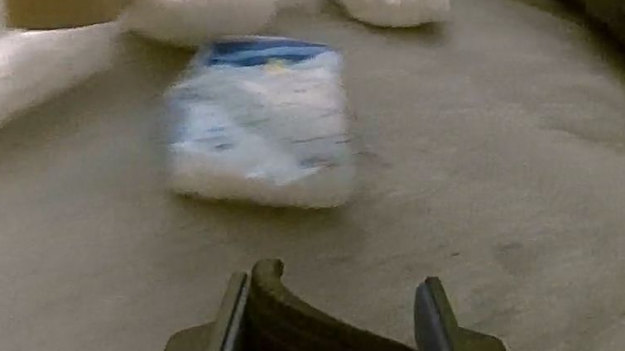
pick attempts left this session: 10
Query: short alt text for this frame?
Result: Blurry gripper view of a package
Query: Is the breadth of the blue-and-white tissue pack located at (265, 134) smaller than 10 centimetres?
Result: Yes.
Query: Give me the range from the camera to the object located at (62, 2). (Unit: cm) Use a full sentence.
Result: The camera's distance to the object located at (62, 2) comes out to 13.9 centimetres.
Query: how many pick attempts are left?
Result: There are 10 pick attempts left.
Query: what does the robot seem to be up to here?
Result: Possibly approaching a package to grasp
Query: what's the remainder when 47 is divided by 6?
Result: The remainder is 5.
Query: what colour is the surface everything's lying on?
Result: It's a greyish beige.
